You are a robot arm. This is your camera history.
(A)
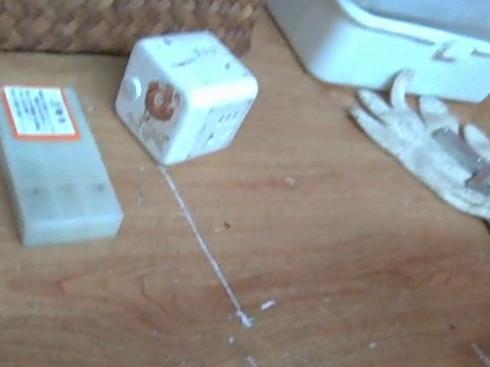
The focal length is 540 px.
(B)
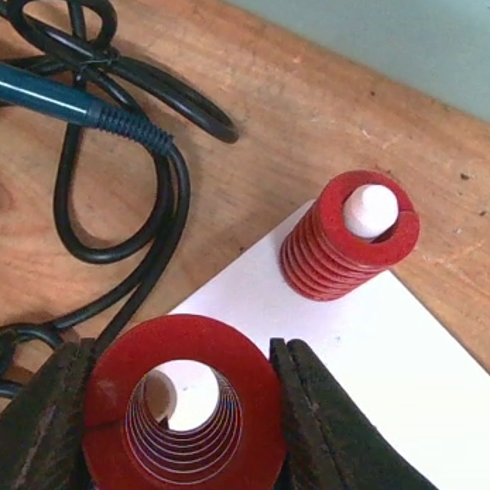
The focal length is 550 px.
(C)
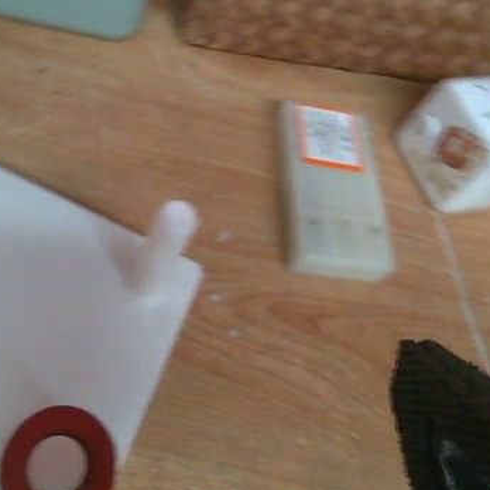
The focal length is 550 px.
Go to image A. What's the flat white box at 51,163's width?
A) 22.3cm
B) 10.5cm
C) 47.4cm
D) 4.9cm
D
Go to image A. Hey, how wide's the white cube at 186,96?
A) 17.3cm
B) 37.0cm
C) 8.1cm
C
